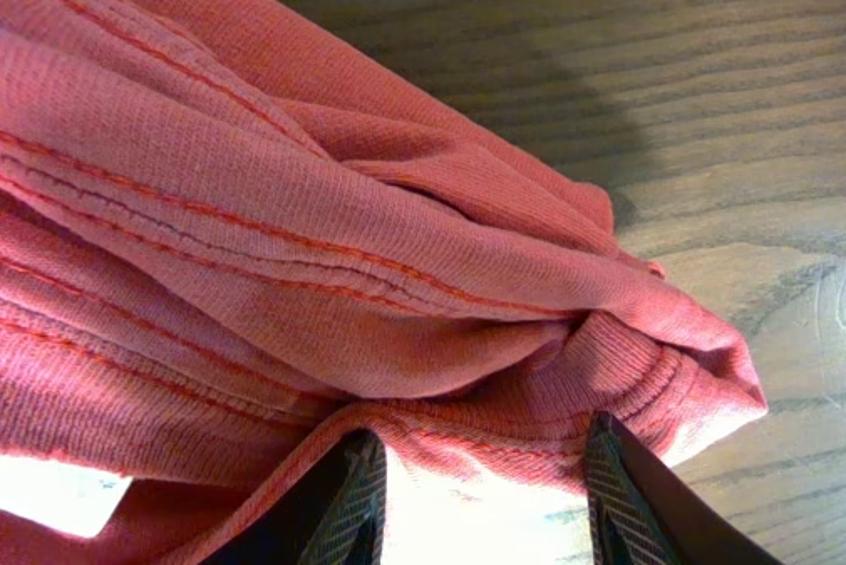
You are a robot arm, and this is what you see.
lateral correction for the red cloth at (273, 264) = Left.
Image up/down needed from the gripper's centerline for the red cloth at (273, 264) = Up.
the red cloth at (273, 264) range from camera = 0.086 m.
